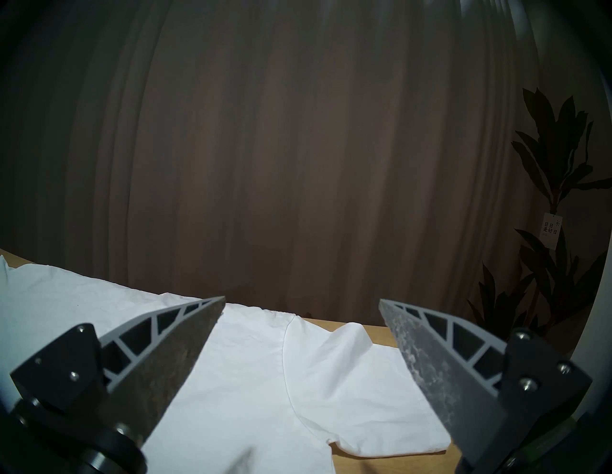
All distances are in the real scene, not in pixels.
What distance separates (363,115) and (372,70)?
0.608 feet

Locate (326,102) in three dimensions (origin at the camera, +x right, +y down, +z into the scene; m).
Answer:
(0.090, -0.505, 0.849)

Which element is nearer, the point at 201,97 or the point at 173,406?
the point at 173,406

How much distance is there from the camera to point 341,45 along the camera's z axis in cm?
80.8

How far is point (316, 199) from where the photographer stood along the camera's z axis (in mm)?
915

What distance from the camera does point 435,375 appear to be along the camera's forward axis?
2.65 inches

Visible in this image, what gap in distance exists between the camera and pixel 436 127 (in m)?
0.860

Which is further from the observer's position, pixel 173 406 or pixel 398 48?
pixel 398 48

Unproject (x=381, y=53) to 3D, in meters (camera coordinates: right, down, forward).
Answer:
(0.309, -0.708, 0.809)

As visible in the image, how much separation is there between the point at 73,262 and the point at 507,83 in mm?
2152

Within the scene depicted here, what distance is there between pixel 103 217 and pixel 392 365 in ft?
3.693

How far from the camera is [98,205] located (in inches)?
33.19

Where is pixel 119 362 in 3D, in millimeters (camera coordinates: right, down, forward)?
(-55, 38, 59)

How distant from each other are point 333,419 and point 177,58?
1.158 meters

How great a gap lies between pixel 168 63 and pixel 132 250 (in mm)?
767

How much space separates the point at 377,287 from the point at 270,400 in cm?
84.9

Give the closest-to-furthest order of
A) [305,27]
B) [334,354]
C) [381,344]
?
[334,354] < [381,344] < [305,27]

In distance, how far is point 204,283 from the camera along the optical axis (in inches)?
37.10

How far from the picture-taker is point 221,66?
2.605ft

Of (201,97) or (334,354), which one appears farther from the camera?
(201,97)

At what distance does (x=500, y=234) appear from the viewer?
3.138 feet

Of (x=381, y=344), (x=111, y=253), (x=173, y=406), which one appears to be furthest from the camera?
(x=111, y=253)

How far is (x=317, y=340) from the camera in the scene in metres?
0.320
